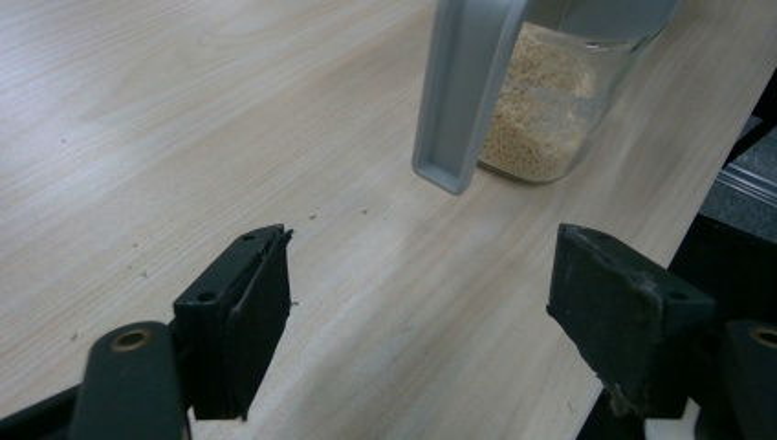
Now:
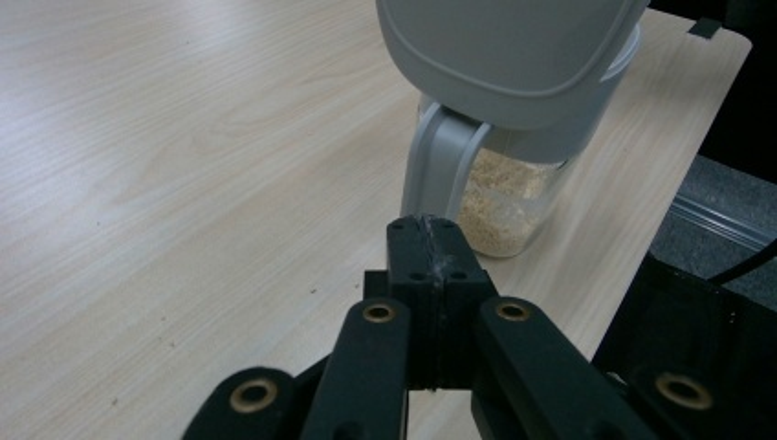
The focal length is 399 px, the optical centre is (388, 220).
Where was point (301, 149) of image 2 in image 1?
[301, 63]
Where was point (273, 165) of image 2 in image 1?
[269, 80]
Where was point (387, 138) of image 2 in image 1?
[402, 52]
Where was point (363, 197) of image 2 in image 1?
[373, 114]
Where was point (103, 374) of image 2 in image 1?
[62, 306]
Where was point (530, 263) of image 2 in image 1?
[573, 189]
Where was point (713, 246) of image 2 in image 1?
[743, 207]
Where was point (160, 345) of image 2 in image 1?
[130, 275]
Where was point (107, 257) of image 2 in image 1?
[72, 177]
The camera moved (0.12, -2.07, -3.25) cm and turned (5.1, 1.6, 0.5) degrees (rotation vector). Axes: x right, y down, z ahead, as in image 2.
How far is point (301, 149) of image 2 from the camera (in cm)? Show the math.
Match in image 1: (301, 63)
Lens distortion: small
With the camera's turn undone = (301, 63) rotated by (-5.1, -1.6, -0.5) degrees = (291, 103)
Parallax in y = 103 - 149 = -46 px
Pixels from centre = 103 - 220 = -117 px
Depth = (focal length * move down - pixels from centre * move ahead) / parallax = (399 * (-2.07) - (-117) * (-3.25)) / (-46) = (-825.93 - 380.25) / (-46) = -1206.18 / (-46) = 26.2 cm
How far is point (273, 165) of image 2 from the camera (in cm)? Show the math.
Match in image 1: (269, 80)
Lens distortion: small
With the camera's turn undone = (269, 80) rotated by (-5.1, -1.6, -0.5) degrees = (259, 119)
Parallax in y = 119 - 165 = -46 px
Pixels from centre = 119 - 220 = -101 px
Depth = (focal length * move down - pixels from centre * move ahead) / parallax = (399 * (-2.07) - (-101) * (-3.25)) / (-46) = (-825.93 - 328.25) / (-46) = -1154.18 / (-46) = 25.1 cm
